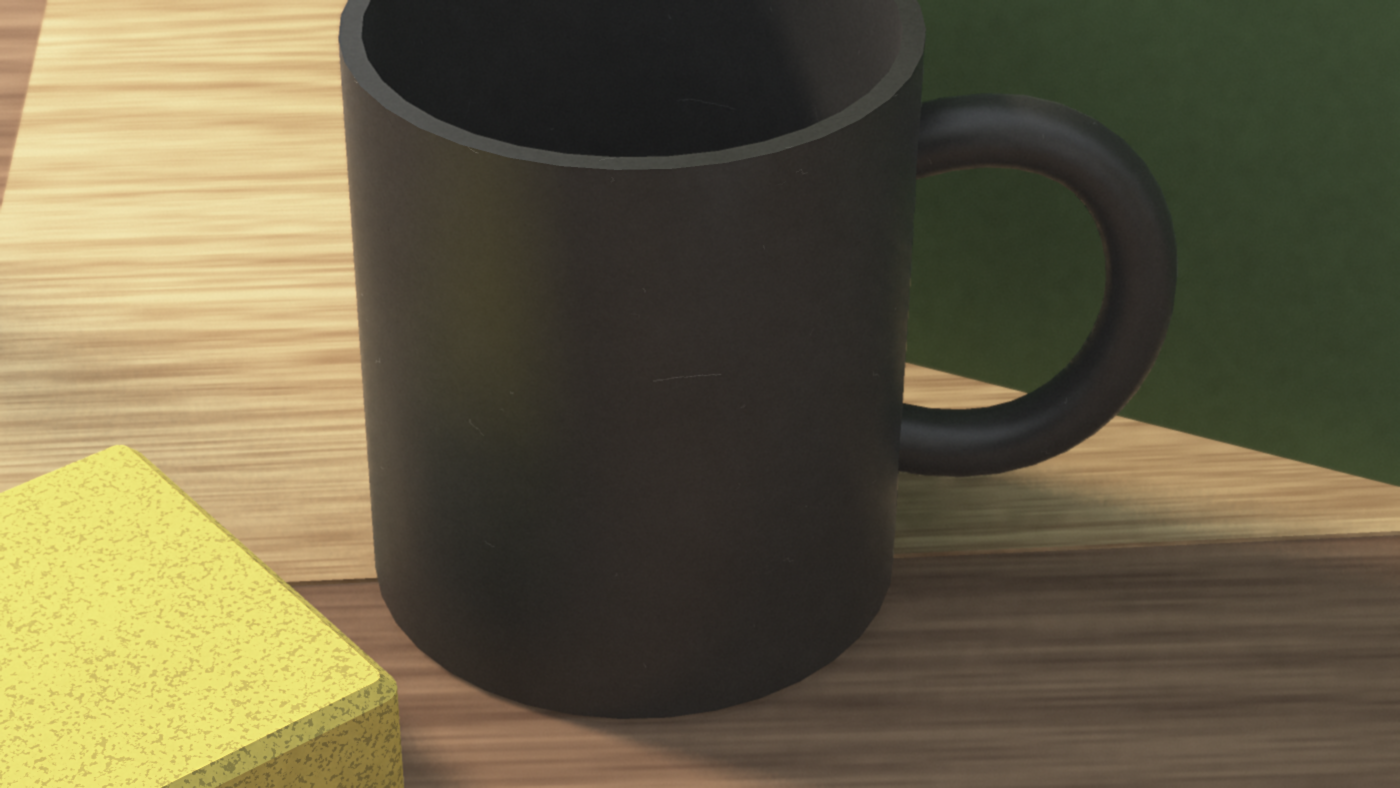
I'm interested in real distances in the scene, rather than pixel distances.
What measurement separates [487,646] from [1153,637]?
0.096 m

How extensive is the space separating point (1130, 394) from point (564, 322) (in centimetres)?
9.0

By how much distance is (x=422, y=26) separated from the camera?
0.395 metres

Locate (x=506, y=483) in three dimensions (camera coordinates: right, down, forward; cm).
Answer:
(-2.5, 1.2, 37.2)

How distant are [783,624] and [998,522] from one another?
53 mm

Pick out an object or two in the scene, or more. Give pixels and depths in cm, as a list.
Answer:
- mug (679, 328): 35.5 cm

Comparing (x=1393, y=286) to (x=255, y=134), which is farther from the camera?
(x=255, y=134)

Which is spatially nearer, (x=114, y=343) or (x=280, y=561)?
(x=280, y=561)

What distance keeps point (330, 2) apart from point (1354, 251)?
0.760 feet

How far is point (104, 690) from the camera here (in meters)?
0.347

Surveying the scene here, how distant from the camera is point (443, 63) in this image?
40.1 cm

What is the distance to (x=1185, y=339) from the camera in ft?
1.438

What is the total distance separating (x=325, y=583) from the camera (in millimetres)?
416

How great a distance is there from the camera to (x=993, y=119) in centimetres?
37.5

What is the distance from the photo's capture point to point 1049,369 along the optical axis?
1.483 ft

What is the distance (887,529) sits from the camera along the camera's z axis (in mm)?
405

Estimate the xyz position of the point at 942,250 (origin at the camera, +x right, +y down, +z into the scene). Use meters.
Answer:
(0.038, -0.023, 0.448)

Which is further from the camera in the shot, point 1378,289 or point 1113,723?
point 1378,289
